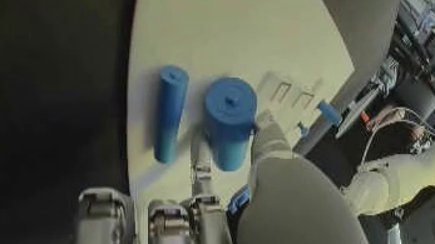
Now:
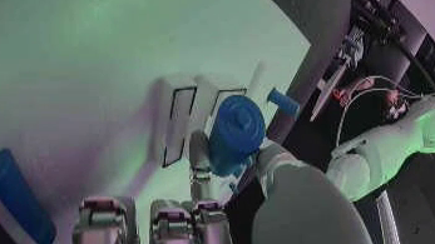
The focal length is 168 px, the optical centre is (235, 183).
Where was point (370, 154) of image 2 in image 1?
[391, 176]
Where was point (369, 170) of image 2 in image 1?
[388, 190]
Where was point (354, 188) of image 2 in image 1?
[373, 202]
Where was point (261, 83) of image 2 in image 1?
[317, 94]
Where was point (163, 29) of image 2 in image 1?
[284, 39]
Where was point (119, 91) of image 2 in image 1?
[249, 69]
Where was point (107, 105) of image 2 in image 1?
[239, 74]
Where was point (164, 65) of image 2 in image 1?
[275, 63]
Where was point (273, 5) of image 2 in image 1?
[339, 38]
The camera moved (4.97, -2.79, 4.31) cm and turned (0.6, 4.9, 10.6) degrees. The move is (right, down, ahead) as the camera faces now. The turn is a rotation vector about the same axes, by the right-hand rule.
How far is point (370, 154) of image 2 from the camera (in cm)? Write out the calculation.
Match in image 1: (391, 176)
Lens distortion: too large to triangulate
Depth by eye ≈ 31.5 cm
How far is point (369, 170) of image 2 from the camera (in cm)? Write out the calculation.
Match in image 1: (388, 190)
Lens distortion: too large to triangulate
Depth by eye ≈ 31.1 cm
